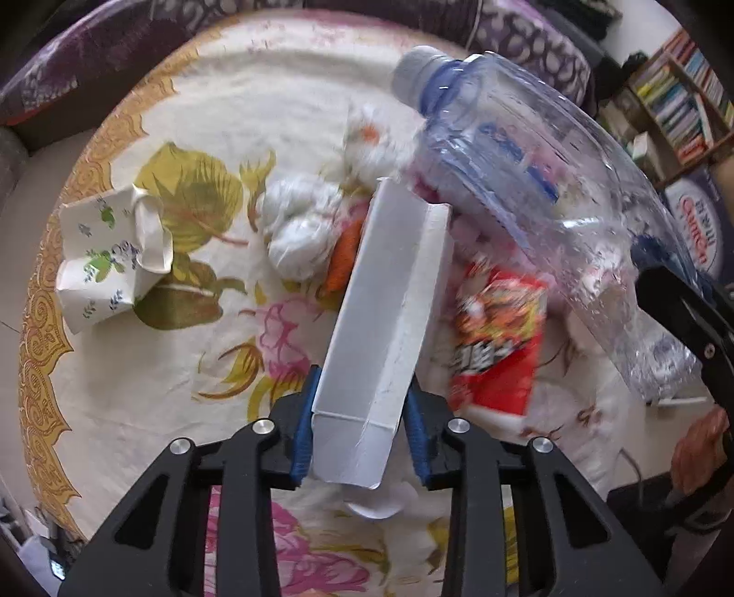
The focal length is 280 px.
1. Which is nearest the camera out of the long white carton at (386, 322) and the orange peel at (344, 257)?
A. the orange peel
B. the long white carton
B
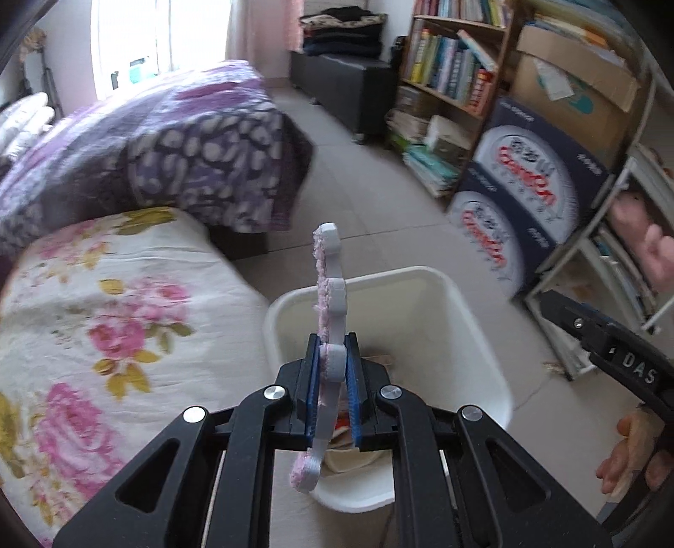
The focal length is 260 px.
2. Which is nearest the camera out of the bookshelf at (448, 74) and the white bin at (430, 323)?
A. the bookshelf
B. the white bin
B
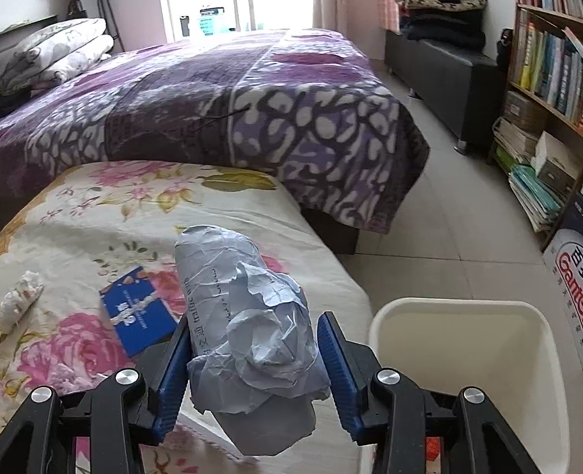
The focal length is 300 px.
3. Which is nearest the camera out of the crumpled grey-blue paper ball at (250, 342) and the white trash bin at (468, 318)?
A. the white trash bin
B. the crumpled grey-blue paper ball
B
